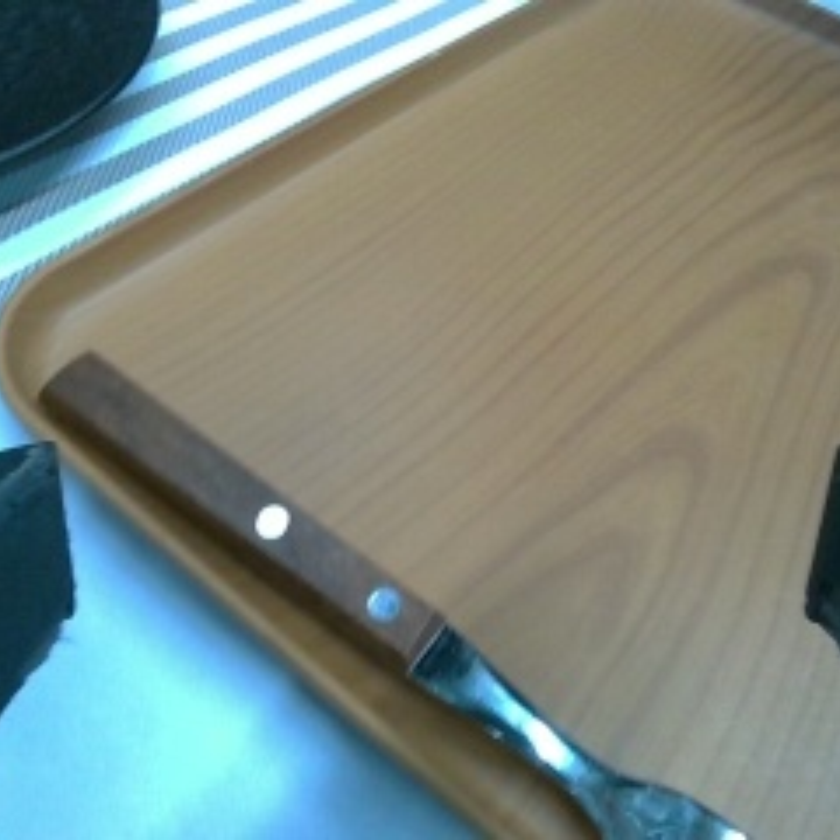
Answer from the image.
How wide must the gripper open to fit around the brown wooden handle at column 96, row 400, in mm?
13 mm
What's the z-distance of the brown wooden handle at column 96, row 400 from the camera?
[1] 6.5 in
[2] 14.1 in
1
